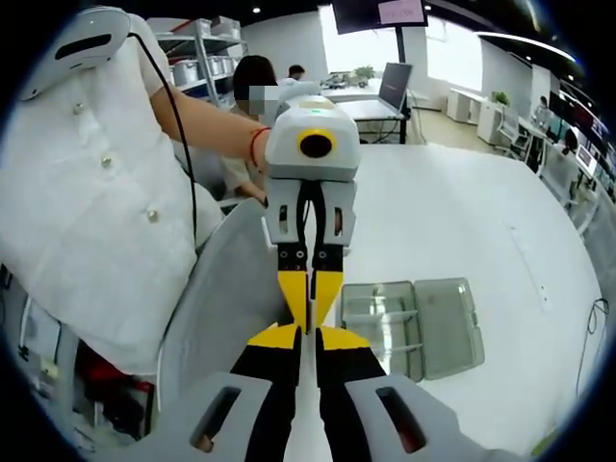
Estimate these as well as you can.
What's the camera's distance to the spot at x=417, y=216? Reply in plain English.
Answer:
Roughly 44.2 centimetres.
What's the camera's distance to the spot at x=452, y=164? Reply in plain English.
Answer:
Roughly 58.3 centimetres.
What's the camera's distance to the spot at x=161, y=162? Reply in plain English.
Answer:
Roughly 19.8 centimetres.
What's the camera's distance to the spot at x=397, y=160? Reply in plain English.
Answer:
Roughly 62.6 centimetres.
What's the camera's distance to the spot at x=444, y=204? Reply in plain English.
Answer:
Roughly 45.4 centimetres.
